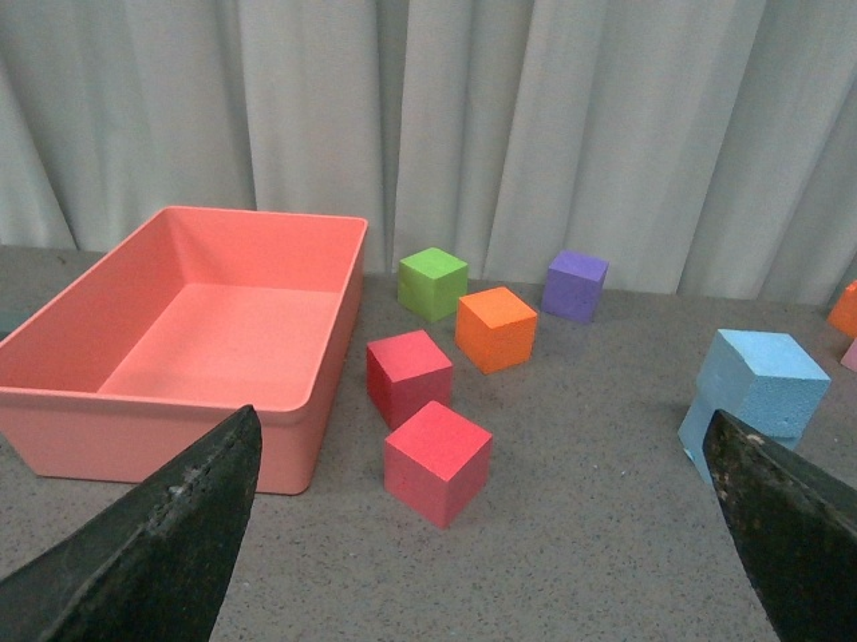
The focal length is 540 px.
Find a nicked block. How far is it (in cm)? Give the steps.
Location: (438, 454)
Opposite edges: (405, 504), (465, 418)
Apparent size = sqrt((465 - 405)^2 + (504 - 418)^2) = 105 px
True size: about 8.0 cm
Depth = focal length * true size / apparent size = 540 * 8.0 / 105 = 41.1 cm
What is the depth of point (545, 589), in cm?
36.2
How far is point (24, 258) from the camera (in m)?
0.72
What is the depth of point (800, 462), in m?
0.08
